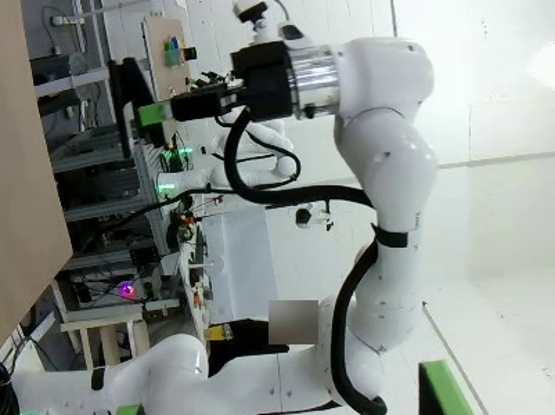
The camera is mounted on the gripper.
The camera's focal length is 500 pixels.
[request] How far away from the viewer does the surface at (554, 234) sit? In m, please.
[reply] 4.597
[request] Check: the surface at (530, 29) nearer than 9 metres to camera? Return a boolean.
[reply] True
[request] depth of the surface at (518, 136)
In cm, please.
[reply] 419.2
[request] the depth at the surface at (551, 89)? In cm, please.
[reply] 403.8
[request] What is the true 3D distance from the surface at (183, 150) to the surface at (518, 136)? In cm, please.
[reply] 305.9
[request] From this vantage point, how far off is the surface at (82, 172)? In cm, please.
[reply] 260.0
